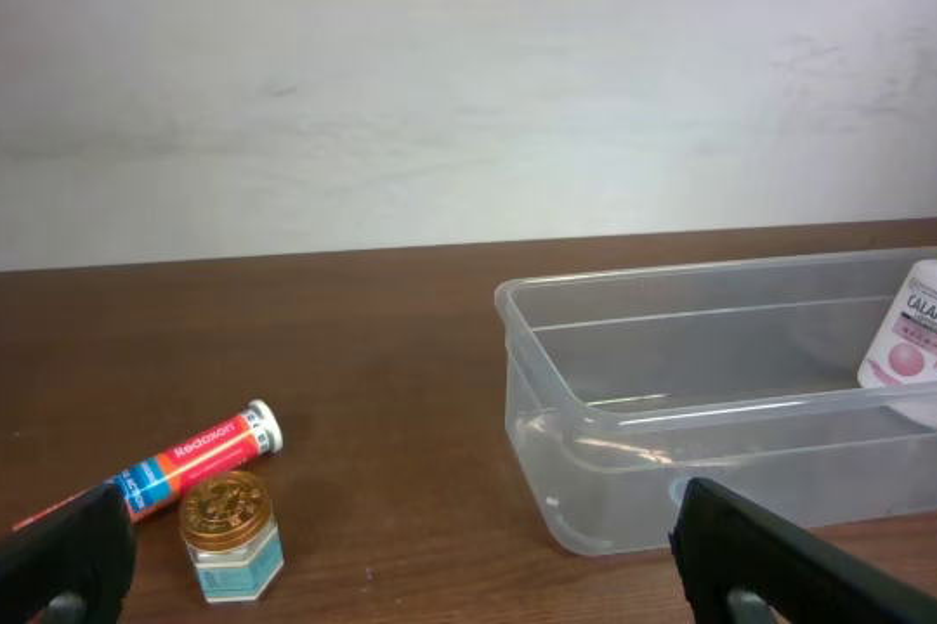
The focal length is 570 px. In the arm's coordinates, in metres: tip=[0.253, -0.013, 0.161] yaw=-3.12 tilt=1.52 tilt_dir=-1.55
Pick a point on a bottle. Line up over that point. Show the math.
Bottle: at (915, 356)
Going straight down, the gripper lands: below the picture
Error right in the picture ≈ 0.309 m
Error up in the picture ≈ 0.217 m
Picture right, in the arm's axes = (cos(yaw), sin(yaw)) = (cos(-3.12), sin(-3.12)) = (-1.000, -0.022)
Picture up, in the arm's axes = (-sin(yaw), cos(yaw)) = (0.022, -1.000)
Move = error right × picture right + error up × picture up = 0.309 × (-1.000, -0.022) + 0.217 × (0.022, -1.000) = (-0.304, -0.224) m
Target = tip + move = (0.253, -0.013) + (-0.304, -0.224) = (-0.051, -0.237) m
Length of the move = √((-0.304)² + (-0.224)²) = 0.378 m
Lined up to begin with (within 0.02 m)? 0.378 ≥ 0.02, so no
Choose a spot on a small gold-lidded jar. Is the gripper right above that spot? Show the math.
Small gold-lidded jar: at (228, 526)
Going straight down, the gripper lands: below the picture
Error right in the picture ≈ -0.079 m
Error up in the picture ≈ 0.101 m
Picture right, in the arm's axes = (cos(yaw), sin(yaw)) = (cos(-3.12), sin(-3.12)) = (-1.000, -0.022)
Picture up, in the arm's axes = (-sin(yaw), cos(yaw)) = (0.022, -1.000)
Move = error right × picture right + error up × picture up = -0.079 × (-1.000, -0.022) + 0.101 × (0.022, -1.000) = (0.081, -0.099) m
Target = tip + move = (0.253, -0.013) + (0.081, -0.099) = (0.334, -0.112) m
Length of the move = √(0.081² + (-0.099)²) = 0.128 m
Lined up (within 0.02 m)? 0.128 ≥ 0.02, so no
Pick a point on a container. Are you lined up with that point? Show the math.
Container: at (682, 364)
Going straight down, the gripper lands: below the picture
Error right in the picture ≈ 0.182 m
Error up in the picture ≈ 0.244 m
Picture right, in the arm's axes = (cos(yaw), sin(yaw)) = (cos(-3.12), sin(-3.12)) = (-1.000, -0.022)
Picture up, in the arm's axes = (-sin(yaw), cos(yaw)) = (0.022, -1.000)
Move = error right × picture right + error up × picture up = 0.182 × (-1.000, -0.022) + 0.244 × (0.022, -1.000) = (-0.177, -0.248) m
Target = tip + move = (0.253, -0.013) + (-0.177, -0.248) = (0.076, -0.261) m
Length of the move = √((-0.177)² + (-0.248)²) = 0.305 m
Lined up (within 0.02 m)? 0.305 ≥ 0.02, so no
